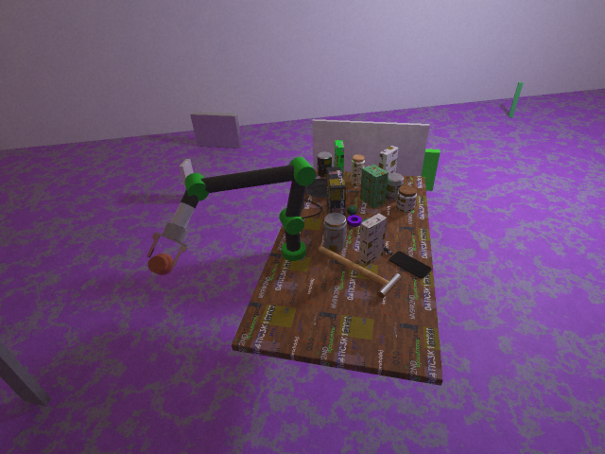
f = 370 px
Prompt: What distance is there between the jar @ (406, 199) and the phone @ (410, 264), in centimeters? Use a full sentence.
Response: The distance separating the jar @ (406, 199) and the phone @ (410, 264) is roughly 34 cm.

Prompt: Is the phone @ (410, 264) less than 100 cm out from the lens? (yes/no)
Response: No.

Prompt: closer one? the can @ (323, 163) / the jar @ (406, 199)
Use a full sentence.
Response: The nearer to the camera, of the can @ (323, 163) and the jar @ (406, 199), is the jar.

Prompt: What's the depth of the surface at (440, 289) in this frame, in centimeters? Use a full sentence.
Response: In camera coordinates, the surface at (440, 289) has a depth of 224 cm.

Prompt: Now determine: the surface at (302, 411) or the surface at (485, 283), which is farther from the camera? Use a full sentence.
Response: When the surface at (302, 411) and the surface at (485, 283) are compared by camera distance, the farther is the surface at (485, 283).

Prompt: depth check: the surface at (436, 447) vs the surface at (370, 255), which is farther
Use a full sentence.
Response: Comparing the surface at (436, 447) with the surface at (370, 255), the object at greater depth is the surface at (436, 447).

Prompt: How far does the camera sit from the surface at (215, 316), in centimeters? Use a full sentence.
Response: Measured from the camera, the surface at (215, 316) is 215 cm away.

